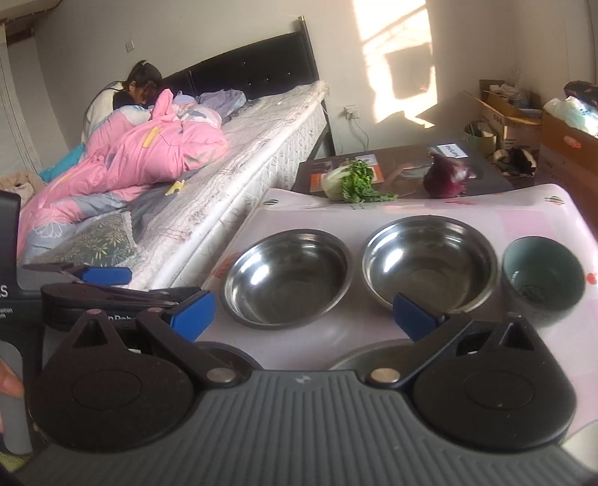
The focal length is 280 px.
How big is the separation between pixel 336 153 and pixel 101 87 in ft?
8.240

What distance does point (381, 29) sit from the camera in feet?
4.500

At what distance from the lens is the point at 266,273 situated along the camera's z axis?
391mm

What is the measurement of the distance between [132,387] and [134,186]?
35.44 inches

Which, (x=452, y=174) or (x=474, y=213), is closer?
(x=474, y=213)

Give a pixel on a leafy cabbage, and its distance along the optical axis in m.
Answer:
[348,181], 0.587 m

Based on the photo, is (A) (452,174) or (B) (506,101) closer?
(A) (452,174)

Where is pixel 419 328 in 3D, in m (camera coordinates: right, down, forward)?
(0.043, 0.038, 0.092)

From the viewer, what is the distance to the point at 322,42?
1.516 metres

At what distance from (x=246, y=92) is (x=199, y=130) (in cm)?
110.4

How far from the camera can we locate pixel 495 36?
1.115 meters

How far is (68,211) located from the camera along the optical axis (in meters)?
0.611

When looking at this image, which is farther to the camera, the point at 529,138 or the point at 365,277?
the point at 529,138

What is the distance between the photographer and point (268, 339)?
331 millimetres

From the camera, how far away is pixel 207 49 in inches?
66.52

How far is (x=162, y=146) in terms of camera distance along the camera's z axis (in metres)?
0.729

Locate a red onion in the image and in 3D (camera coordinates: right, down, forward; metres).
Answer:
[445, 174], at (0.294, -0.110, 0.518)

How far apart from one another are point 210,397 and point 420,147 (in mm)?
924

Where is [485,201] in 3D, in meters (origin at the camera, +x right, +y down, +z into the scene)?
(0.396, -0.056, 0.512)
